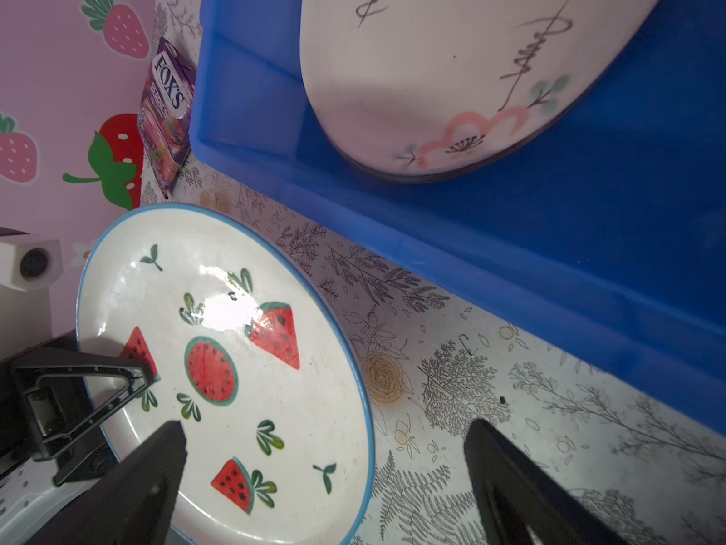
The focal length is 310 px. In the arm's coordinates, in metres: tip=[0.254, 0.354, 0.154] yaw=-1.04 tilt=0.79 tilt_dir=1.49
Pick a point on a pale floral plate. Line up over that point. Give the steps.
Pale floral plate: pixel (193, 299)
Spot straight below the gripper: (459, 337)
Error right in the picture ≈ -0.112 m
Error up in the picture ≈ 0.028 m
Picture right, in the arm's axes = (cos(yaw), sin(yaw)) = (cos(-1.04), sin(-1.04)) = (0.506, -0.862)
Picture up, in the arm's axes = (-sin(yaw), cos(yaw)) = (0.862, 0.506)
Move = error right * picture right + error up * picture up = -0.112 * (0.506, -0.862) + 0.028 * (0.862, 0.506) = (-0.033, 0.111) m
Goal = tip + move = (0.254, 0.354) + (-0.033, 0.111) = (0.221, 0.465) m
Distance to move = sqrt((-0.033)^2 + 0.111^2) = 0.116 m
Lined up already (within 0.02 m)? 0.116 >= 0.02, so no
